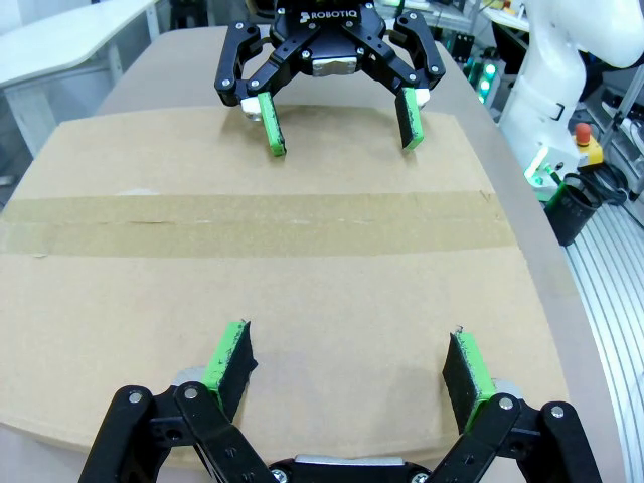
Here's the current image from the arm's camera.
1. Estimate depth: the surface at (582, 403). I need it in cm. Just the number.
23.6
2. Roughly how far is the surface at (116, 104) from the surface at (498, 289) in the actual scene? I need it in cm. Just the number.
54.4
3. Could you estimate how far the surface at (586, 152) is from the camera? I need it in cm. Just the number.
59.9
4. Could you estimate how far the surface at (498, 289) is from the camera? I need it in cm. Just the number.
17.1
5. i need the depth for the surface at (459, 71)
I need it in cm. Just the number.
56.3
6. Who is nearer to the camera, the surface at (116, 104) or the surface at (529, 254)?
surface at (529, 254)
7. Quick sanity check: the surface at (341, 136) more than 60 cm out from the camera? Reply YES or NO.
NO
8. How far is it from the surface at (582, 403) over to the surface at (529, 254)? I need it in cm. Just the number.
15.9
